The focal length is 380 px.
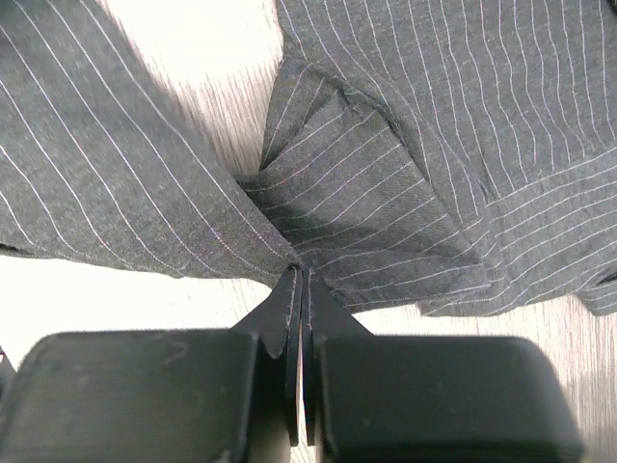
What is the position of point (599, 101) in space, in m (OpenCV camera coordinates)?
(0.185, -0.083, 0.239)

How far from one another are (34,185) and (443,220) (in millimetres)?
210

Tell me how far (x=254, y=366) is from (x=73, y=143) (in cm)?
16.9

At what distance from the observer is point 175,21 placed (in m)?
0.18

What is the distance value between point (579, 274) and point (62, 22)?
0.35m

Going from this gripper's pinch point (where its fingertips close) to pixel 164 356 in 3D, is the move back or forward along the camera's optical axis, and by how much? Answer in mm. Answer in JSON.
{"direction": "back", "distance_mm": 116}

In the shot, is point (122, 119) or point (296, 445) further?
point (122, 119)

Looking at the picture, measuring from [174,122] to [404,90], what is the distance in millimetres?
123

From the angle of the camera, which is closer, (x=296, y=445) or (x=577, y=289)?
(x=296, y=445)

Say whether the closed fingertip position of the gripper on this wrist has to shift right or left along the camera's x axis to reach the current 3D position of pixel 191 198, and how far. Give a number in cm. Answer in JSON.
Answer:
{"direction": "left", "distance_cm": 5.0}

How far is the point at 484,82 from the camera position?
216 millimetres

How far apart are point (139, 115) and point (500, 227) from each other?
0.738 ft

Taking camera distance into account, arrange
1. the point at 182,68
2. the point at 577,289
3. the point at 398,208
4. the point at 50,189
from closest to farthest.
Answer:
the point at 50,189
the point at 182,68
the point at 398,208
the point at 577,289

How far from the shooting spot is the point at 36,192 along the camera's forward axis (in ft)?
0.53

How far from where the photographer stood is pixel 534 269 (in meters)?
0.27

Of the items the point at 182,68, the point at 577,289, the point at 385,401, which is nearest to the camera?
the point at 385,401

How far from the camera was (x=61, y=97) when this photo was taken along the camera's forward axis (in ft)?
0.55

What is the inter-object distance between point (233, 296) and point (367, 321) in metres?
0.09

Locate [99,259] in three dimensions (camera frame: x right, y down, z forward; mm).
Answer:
(-97, 13, 173)

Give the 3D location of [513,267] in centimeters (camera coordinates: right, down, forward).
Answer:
(14.1, 2.5, 26.0)

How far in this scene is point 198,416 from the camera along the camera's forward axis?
3.1 centimetres

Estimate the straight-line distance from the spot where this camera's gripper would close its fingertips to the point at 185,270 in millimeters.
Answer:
65

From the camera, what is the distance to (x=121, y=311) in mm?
210

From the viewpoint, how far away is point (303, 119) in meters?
0.20

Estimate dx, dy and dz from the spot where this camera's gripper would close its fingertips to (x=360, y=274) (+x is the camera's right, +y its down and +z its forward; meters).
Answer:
(0.032, 0.007, 0.069)

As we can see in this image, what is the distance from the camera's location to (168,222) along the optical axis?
6.68 inches

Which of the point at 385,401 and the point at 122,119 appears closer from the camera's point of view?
the point at 385,401
